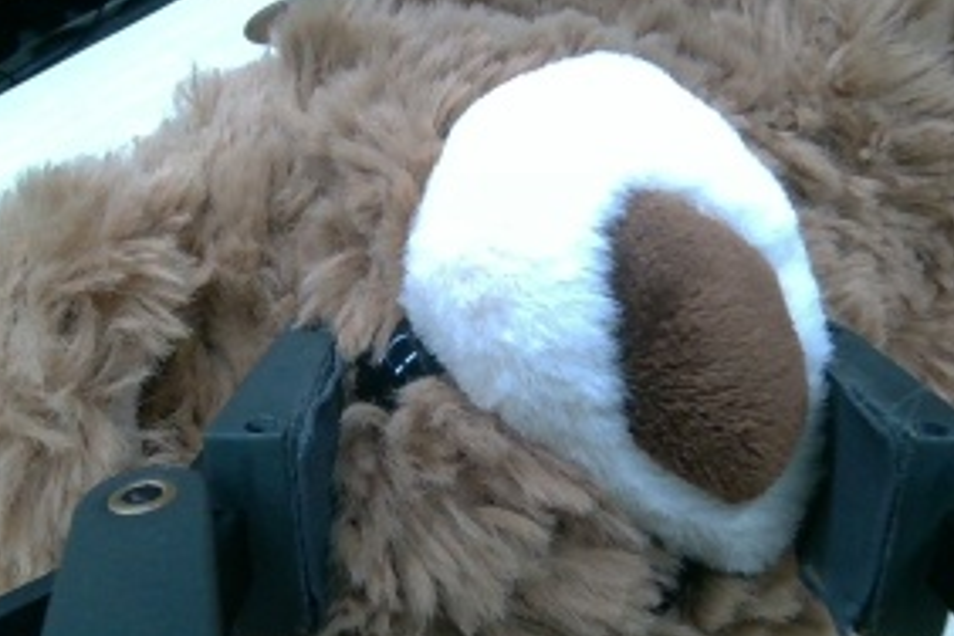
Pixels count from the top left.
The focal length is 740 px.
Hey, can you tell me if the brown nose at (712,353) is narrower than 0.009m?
No
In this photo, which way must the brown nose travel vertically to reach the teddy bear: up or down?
up
